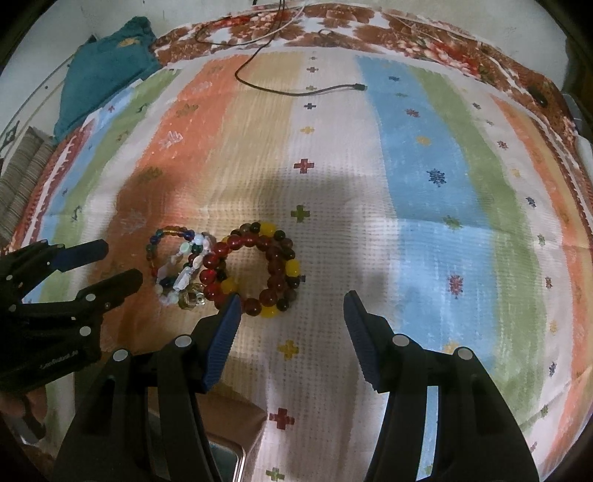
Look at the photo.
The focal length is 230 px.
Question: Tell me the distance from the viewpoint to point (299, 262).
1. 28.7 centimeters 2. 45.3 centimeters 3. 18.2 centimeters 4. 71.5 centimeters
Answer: 3

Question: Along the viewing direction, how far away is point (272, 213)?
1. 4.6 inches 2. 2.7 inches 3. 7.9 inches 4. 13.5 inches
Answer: 3

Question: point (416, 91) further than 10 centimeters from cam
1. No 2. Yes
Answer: 2

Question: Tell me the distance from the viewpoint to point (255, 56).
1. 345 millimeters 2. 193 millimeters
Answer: 1

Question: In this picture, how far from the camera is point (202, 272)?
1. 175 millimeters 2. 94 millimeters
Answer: 1

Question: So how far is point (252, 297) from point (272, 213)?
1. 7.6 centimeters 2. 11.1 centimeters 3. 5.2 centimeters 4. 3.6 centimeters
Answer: 1

